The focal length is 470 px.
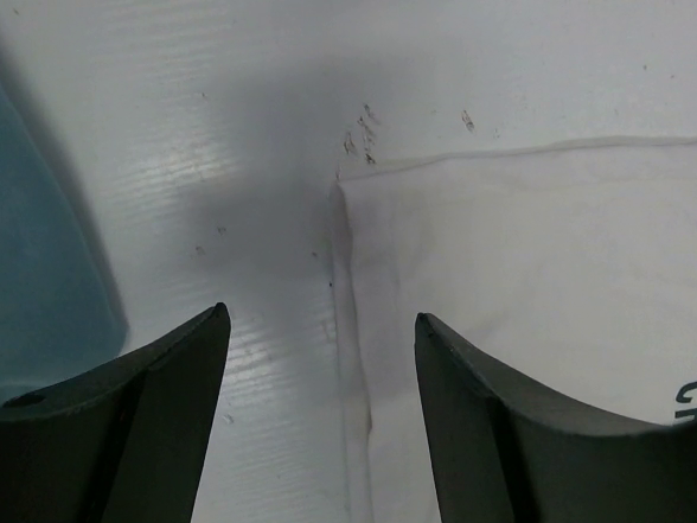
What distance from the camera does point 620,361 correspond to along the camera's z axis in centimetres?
24.8

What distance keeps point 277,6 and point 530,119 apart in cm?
11.9

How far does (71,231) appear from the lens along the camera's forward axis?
177 millimetres

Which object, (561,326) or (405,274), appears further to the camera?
(561,326)

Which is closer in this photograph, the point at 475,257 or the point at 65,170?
the point at 65,170

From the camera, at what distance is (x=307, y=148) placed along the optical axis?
195 mm

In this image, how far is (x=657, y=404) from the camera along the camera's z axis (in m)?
0.26

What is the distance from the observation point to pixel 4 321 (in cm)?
16.0

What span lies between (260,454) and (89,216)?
5.27 inches

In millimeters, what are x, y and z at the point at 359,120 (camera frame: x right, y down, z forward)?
(5, -59, 196)

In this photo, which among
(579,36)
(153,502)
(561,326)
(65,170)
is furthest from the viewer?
(561,326)

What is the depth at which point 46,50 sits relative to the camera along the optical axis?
0.17 m

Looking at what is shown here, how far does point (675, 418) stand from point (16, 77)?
36.0cm

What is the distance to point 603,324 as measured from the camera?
24.2cm

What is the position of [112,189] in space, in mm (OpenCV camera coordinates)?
(-95, -29, 184)

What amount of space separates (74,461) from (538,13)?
227mm

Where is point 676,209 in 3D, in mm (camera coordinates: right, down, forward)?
(165, -26, 234)

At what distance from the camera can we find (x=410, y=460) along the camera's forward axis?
23.9 centimetres

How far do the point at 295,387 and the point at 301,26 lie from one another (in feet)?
0.51

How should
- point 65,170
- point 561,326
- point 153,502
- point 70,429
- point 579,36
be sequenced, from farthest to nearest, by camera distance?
point 561,326, point 579,36, point 65,170, point 153,502, point 70,429

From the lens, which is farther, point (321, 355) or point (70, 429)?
point (321, 355)

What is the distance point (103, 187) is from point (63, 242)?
0.087ft

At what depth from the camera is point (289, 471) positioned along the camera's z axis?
228 millimetres
